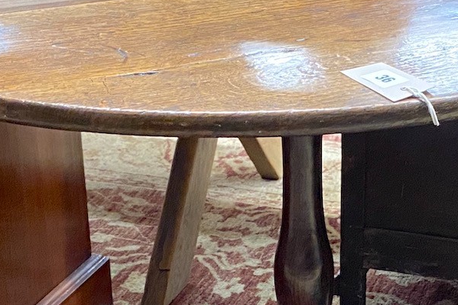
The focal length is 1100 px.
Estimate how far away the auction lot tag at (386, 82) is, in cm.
82.7
